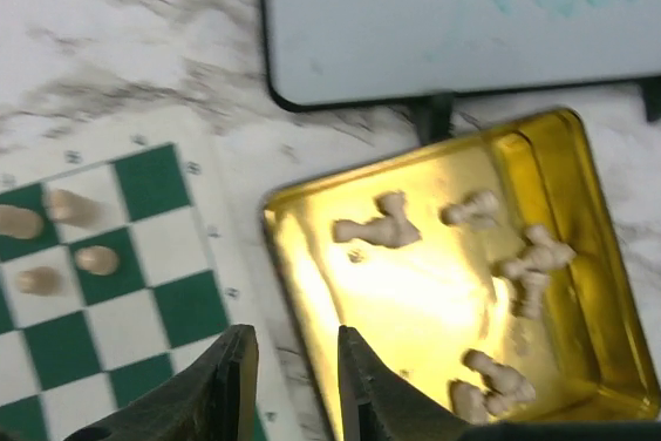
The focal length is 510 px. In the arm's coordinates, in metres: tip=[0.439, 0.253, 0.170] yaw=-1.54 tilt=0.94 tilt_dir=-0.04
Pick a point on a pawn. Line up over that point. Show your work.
Pawn: at (12, 222)
Going straight down, the gripper lands at: (282, 321)
Offset right in the picture ≈ -0.134 m
Offset up in the picture ≈ 0.051 m
Picture right, in the arm's axes = (cos(yaw), sin(yaw)) = (cos(-1.54), sin(-1.54)) = (0.031, -1.000)
Picture up, in the arm's axes = (-sin(yaw), cos(yaw)) = (1.000, 0.031)
Move = offset right × picture right + offset up × picture up = -0.134 × (0.031, -1.000) + 0.051 × (1.000, 0.031) = (0.047, 0.136) m
Goal = tip + move = (0.439, 0.253) + (0.047, 0.136) = (0.486, 0.389) m
Distance to move = √(0.047² + 0.136²) = 0.144 m
Already lined up (within 0.02 m)? 0.144 ≥ 0.02, so no
